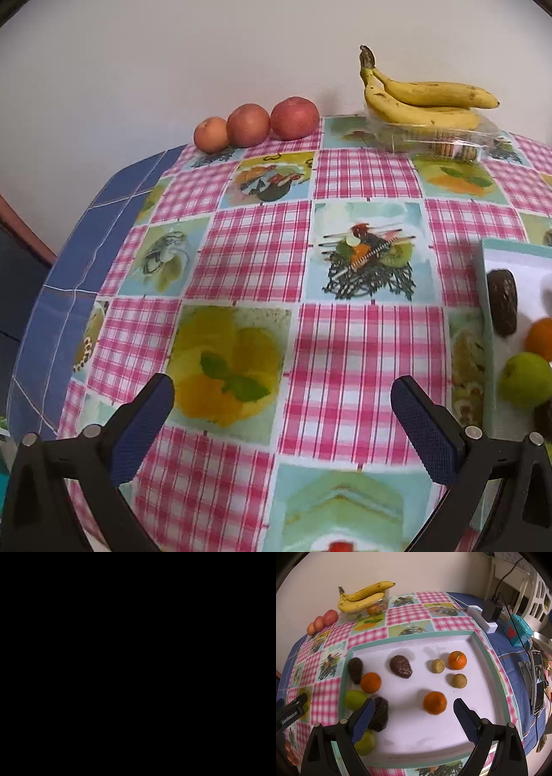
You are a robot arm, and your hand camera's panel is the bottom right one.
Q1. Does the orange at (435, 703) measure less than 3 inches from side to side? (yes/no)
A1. Yes.

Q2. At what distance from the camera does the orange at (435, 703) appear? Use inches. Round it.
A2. 6 inches.

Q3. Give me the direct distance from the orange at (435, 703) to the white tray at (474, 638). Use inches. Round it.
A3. 7 inches.

